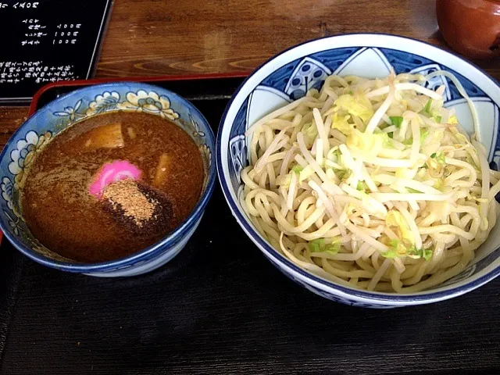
* **the brown dipping sauce located at (x=79, y=168) depth from viewpoint:** 46.3 cm
* **the surface at (x=345, y=277) depth:** 41.0 cm
* **the surface at (x=176, y=53) z-depth:** 60.2 cm
* **viewer distance to the surface at (x=417, y=69):** 46.0 cm
* **distance from camera to the surface at (x=351, y=115):** 42.6 cm
* **the surface at (x=176, y=53) to the brown dipping sauce located at (x=79, y=168) straight line:** 18.1 cm
